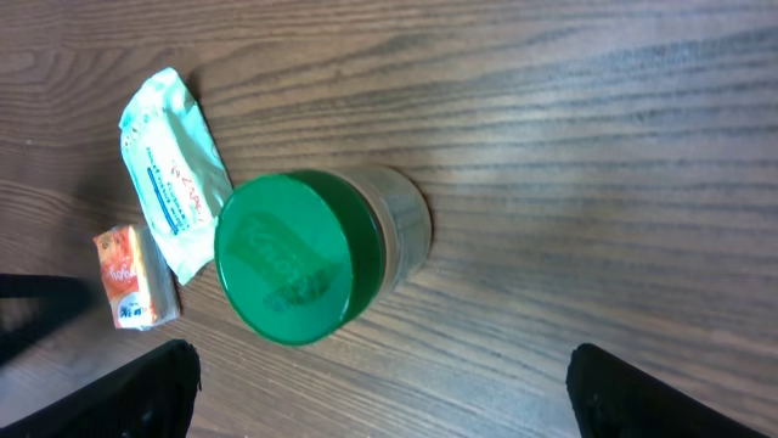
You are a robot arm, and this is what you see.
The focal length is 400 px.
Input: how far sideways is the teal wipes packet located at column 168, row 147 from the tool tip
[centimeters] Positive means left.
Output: 13.8
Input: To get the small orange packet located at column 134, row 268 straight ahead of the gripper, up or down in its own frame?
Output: down
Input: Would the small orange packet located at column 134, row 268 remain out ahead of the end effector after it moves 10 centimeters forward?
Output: Yes.
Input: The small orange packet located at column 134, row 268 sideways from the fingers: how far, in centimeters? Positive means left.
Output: 18.2
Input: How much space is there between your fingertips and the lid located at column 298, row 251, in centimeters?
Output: 5.9
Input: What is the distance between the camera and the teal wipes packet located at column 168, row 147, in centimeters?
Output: 24.6
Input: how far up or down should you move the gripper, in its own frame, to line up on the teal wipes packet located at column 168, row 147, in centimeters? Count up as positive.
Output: 0.9
